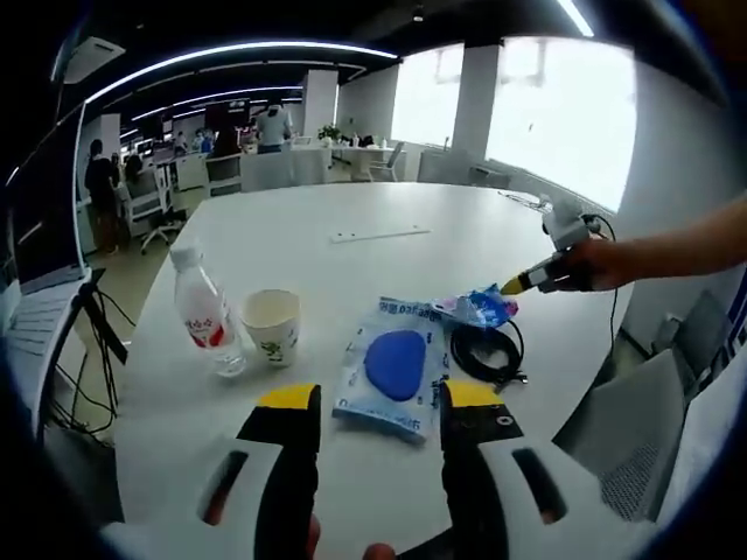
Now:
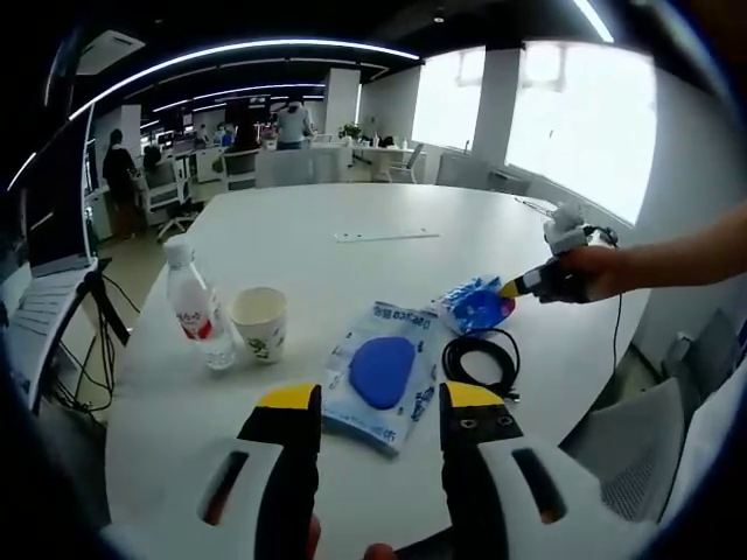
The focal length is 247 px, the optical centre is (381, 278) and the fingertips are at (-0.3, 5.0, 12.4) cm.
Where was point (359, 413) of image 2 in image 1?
[379, 406]
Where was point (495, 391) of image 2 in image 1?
[502, 377]
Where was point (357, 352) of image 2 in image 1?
[370, 348]
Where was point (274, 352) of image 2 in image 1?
[288, 354]
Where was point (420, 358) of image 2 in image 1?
[431, 349]
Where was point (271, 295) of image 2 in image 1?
[282, 297]
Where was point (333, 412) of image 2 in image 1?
[354, 406]
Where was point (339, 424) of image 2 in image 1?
[360, 417]
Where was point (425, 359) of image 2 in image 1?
[435, 350]
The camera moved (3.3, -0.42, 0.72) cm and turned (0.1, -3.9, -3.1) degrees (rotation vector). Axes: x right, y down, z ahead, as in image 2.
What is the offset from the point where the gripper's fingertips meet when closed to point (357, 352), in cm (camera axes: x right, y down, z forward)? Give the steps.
Same point in image 1: (370, 348)
Lens distortion: small
Corrected for the turn = (370, 348) rotated by (-0.1, 3.9, 3.1) degrees = (383, 348)
Shift in x = 383 - 357 = 26 px
Pixels from centre = 383 - 381 = 2 px
Depth = (focal length · move right - pixels from centre · move ahead) / shift = (247 · 3.3 - 2 · 0.72) / 26 = (815.1 - 1.44) / 26 = 813.66 / 26 = 31.3 cm
Right of the camera ≈ -3.1 cm
Down from the camera ≈ 9.7 cm
From the fingertips = (right, down, depth) - fingertips = (-3.1, 9.7, 31.3) - (-0.3, 5.0, 12.4) = (-2.8, 4.7, 18.9) cm
Between the fingers? no
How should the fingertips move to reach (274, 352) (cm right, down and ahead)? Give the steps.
Same point in image 1: (288, 354)
Lens distortion: too large to triangulate
Estimated depth ≈ 27.5 cm
Right of the camera ≈ -13.2 cm
Down from the camera ≈ 9.1 cm
From the fingertips = (right, down, depth) - fingertips = (-13.2, 9.1, 27.5) - (-0.3, 5.0, 12.4) = (-12.9, 4.1, 15.1) cm
Between the fingers? no
